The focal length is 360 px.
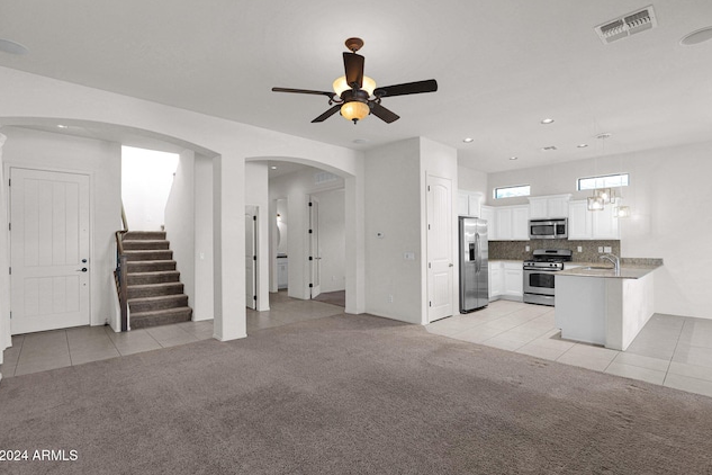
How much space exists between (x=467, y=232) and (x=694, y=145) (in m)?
4.09

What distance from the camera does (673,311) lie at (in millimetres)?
6306

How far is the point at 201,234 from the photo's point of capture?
238 inches

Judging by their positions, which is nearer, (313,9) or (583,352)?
(313,9)

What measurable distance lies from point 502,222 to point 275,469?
7.57 metres

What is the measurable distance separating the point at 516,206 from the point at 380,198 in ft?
12.0

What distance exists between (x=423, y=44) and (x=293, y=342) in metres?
3.81

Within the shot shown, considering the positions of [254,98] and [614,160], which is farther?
[614,160]

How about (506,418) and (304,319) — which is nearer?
(506,418)

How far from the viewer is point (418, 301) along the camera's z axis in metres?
5.73

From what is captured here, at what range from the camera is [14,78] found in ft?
11.1

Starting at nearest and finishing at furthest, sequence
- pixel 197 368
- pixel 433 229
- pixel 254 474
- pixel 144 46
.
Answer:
1. pixel 254 474
2. pixel 144 46
3. pixel 197 368
4. pixel 433 229

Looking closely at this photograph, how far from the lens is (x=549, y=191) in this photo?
25.6 ft

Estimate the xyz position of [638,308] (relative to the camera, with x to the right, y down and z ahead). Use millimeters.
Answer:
(4104, 1039, 5163)

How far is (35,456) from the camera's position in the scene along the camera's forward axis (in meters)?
2.32

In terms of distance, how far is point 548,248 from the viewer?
7.85m

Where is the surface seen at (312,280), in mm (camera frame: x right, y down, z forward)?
(-1033, 1021, 8378)

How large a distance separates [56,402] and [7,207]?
3.71 metres

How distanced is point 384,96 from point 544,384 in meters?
3.03

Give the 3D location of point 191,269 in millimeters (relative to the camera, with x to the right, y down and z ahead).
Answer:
(-2842, 555, 6158)

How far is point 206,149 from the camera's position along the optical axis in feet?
15.5

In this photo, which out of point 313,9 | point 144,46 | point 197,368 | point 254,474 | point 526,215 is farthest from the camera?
point 526,215

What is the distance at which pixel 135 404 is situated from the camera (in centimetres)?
303
